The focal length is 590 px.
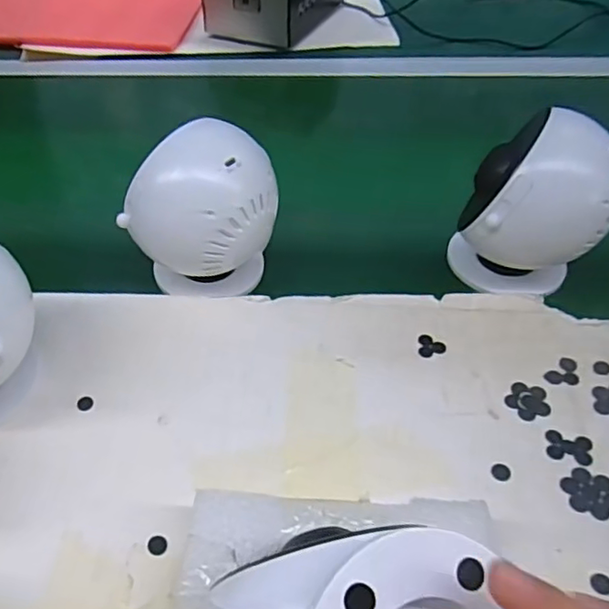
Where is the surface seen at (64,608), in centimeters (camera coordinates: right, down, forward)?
(-12.2, 15.4, 28.6)

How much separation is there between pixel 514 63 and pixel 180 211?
0.565m

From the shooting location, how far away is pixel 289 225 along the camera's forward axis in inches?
50.44

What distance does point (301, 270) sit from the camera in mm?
1324

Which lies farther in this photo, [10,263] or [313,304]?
[313,304]

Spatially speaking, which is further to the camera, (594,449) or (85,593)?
(594,449)

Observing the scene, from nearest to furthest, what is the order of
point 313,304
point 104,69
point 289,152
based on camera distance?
point 313,304, point 104,69, point 289,152

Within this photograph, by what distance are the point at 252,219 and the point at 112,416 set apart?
15.7cm

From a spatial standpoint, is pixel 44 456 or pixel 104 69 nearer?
pixel 44 456

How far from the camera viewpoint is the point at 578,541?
33.0cm

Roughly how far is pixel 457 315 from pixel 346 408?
0.111 metres

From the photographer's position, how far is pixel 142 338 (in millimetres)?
408

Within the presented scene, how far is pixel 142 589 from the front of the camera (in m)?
0.295

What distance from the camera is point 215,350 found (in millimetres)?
402

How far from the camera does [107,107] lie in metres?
1.316

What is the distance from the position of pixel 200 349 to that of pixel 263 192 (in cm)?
11.5

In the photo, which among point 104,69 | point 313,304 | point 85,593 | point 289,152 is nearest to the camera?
point 85,593

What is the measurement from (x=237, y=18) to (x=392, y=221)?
26.42 inches

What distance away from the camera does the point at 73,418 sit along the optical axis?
0.364m

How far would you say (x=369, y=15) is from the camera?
2.735 feet

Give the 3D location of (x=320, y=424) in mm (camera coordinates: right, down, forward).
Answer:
(9, 75, 373)

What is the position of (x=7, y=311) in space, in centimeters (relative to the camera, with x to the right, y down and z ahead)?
(-16.8, 0.4, 31.9)

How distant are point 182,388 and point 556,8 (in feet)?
2.438
